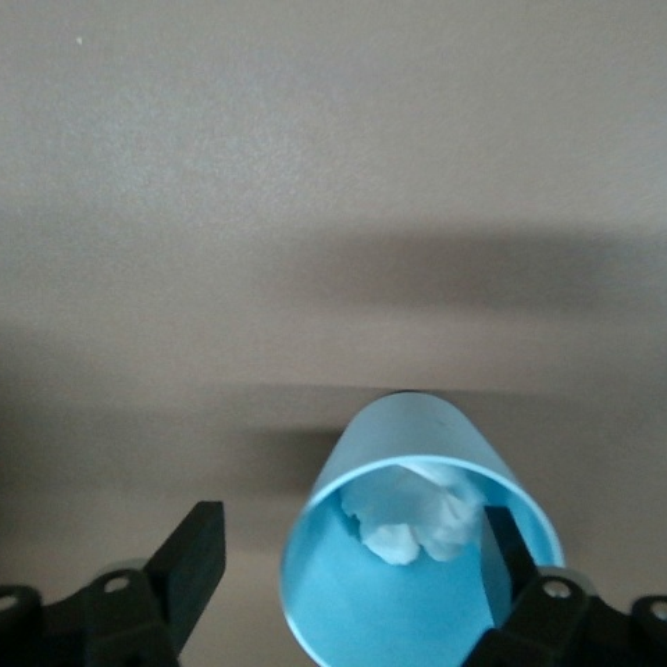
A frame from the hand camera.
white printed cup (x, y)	not in the image
